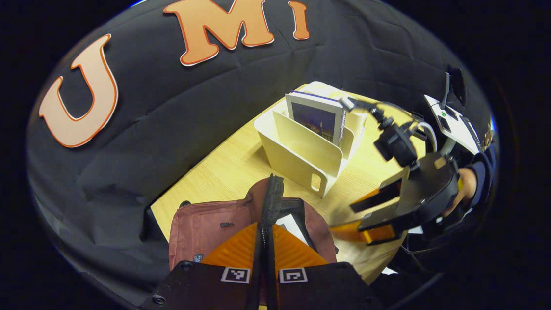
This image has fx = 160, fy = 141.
[INFO] the point at (170, 198) distance from viewpoint (millimetres): 498
[INFO] the point at (311, 265) distance to camera (millimetres): 71
[INFO] nearer of the point at (175, 197) and the point at (166, 238): point at (166, 238)
[INFO] camera range to the point at (216, 136) (millimetres): 587
[INFO] the point at (301, 122) camera range (millimetres): 445
[INFO] the point at (165, 256) distance to camera (millimetres): 353
